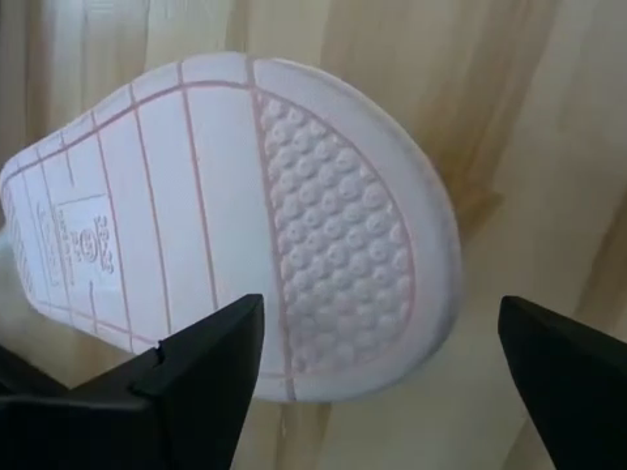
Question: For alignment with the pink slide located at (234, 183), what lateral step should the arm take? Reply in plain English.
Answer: Measured left/right from the fingertips, the pink slide located at (234, 183) sits 4.0 centimetres left.

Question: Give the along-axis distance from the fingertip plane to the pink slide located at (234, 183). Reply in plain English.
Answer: Projected onto the approach axis, the distance from the fingertips to the pink slide located at (234, 183) comes to 1.6 centimetres.

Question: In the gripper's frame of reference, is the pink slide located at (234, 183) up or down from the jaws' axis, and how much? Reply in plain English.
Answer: According to the wrist camera, the pink slide located at (234, 183) sits relative to the claw's center line at 3.1 centimetres up.

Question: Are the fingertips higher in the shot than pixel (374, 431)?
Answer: Yes.

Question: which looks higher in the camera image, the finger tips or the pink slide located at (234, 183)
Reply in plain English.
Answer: In the camera image, the pink slide located at (234, 183) appears higher than the finger tips.

